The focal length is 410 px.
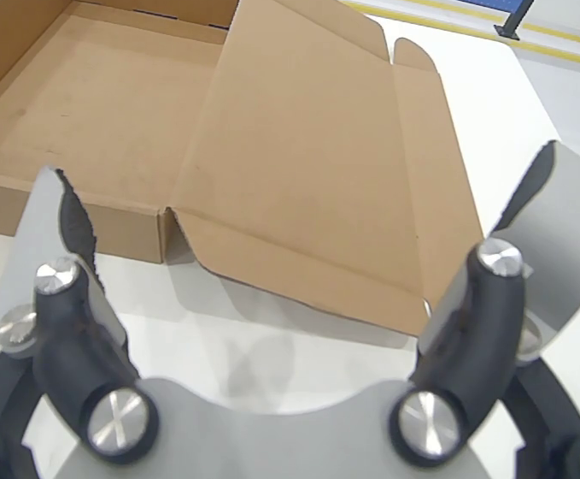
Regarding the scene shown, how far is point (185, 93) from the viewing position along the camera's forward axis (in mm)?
393

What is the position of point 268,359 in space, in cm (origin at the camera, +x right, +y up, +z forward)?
(-1.4, -7.7, 28.9)

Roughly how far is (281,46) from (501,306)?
37.1cm

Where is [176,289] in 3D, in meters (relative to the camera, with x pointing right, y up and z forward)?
(-0.079, -0.035, 0.298)

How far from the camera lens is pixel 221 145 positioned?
11.47 inches

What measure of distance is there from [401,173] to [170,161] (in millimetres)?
212

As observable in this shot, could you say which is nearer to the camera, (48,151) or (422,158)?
(48,151)

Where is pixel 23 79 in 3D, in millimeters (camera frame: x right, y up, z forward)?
(-259, 150, 362)

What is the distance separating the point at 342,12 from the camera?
18.14 inches

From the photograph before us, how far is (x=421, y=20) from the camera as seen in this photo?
210.1 cm

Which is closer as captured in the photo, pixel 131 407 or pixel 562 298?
pixel 131 407

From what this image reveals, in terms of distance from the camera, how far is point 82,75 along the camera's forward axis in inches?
14.91

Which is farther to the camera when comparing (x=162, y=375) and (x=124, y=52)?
(x=124, y=52)

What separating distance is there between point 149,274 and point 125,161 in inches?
4.17

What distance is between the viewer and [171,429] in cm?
6.4

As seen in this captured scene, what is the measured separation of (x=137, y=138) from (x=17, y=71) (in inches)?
5.96

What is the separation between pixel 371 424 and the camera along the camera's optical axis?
0.066m

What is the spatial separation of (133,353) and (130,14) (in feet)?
1.265

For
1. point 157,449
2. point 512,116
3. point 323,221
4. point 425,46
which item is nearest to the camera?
point 157,449

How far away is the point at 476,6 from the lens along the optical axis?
2.215m

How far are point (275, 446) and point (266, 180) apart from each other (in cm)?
24.7

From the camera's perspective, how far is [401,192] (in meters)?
0.374

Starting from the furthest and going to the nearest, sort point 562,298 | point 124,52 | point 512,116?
point 512,116 → point 124,52 → point 562,298
